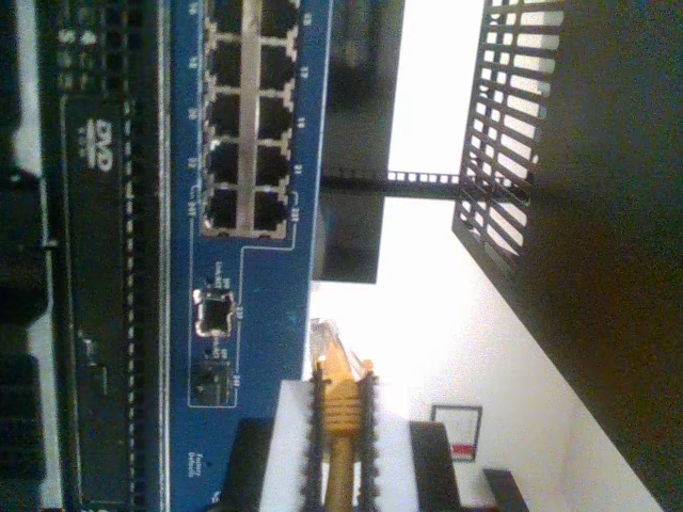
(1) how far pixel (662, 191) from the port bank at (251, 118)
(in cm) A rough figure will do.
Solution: ~20 centimetres
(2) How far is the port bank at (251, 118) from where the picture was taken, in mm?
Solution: ~194 millimetres
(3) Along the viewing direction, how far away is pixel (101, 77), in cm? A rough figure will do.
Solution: ~18 centimetres
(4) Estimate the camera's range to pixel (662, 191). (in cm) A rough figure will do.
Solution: ~30 centimetres
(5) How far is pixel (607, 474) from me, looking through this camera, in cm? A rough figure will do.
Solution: ~387 centimetres
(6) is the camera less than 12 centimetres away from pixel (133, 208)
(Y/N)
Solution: N
